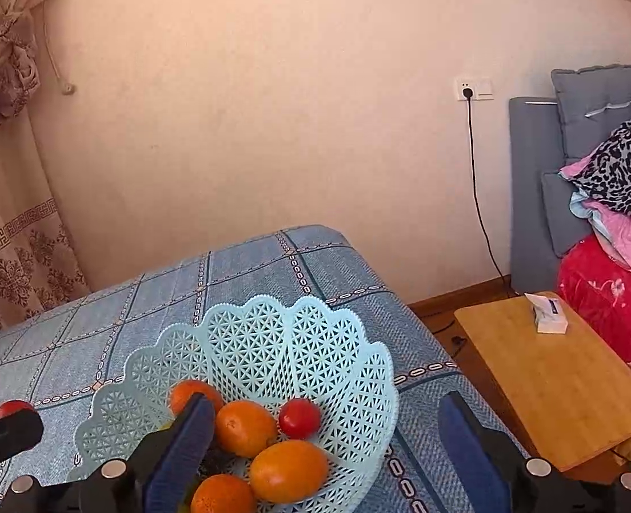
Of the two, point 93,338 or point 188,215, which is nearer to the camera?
point 93,338

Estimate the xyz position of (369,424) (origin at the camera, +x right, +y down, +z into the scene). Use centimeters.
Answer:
(2.9, 9.1, 17.4)

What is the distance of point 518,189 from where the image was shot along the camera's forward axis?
125.5cm

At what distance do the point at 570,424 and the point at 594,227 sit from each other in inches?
29.80

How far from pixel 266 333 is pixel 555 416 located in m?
0.70

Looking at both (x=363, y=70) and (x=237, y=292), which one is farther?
(x=363, y=70)

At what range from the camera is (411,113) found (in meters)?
1.14

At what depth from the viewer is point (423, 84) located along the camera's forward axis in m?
1.10

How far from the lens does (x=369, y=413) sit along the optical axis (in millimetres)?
180

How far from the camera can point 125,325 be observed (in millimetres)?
405

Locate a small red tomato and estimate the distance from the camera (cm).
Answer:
(300,417), 19.6 cm

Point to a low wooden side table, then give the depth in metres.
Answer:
(556, 377), 0.671 metres

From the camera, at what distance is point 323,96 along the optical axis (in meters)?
1.07

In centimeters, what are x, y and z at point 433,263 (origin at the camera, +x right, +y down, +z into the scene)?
(47.7, 2.2, 137.4)

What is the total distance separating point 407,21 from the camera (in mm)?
1005

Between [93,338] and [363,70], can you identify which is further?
[363,70]

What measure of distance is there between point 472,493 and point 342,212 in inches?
46.35

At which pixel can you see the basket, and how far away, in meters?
[270, 331], 0.269 meters

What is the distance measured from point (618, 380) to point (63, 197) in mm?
1763

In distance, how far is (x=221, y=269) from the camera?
1.570ft
